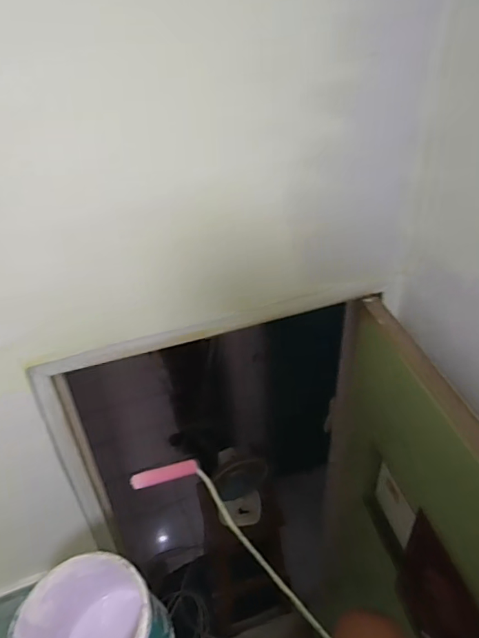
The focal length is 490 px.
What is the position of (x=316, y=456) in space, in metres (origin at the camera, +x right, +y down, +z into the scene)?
(0.365, 0.644, 2.222)

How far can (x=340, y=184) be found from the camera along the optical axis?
2.687 ft

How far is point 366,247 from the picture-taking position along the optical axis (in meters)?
0.862

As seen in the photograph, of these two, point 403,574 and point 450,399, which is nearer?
point 450,399

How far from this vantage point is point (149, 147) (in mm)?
847

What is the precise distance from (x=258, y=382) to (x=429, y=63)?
1.872m

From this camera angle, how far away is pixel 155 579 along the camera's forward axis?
249.8 cm

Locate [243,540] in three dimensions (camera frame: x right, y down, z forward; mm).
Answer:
(7, 315, 673)

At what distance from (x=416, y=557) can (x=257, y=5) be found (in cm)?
97.6

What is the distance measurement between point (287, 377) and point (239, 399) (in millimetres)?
445

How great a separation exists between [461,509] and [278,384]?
1608 mm

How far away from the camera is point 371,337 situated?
0.912 metres

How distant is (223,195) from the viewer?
87.1cm

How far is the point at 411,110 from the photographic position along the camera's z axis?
74.7 centimetres

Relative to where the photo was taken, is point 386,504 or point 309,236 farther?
point 386,504

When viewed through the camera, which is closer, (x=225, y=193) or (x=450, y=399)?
(x=450, y=399)

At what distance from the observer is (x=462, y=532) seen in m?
0.709

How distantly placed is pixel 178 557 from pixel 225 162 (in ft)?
7.435

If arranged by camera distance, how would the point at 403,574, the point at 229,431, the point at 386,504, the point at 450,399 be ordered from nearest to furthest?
1. the point at 450,399
2. the point at 403,574
3. the point at 386,504
4. the point at 229,431

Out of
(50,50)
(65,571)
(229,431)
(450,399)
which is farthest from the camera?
(229,431)

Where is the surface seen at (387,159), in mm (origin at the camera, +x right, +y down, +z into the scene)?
(243, -258, 794)

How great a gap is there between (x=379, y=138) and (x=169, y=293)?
44.1 cm

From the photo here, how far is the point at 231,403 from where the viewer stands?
2.664 metres
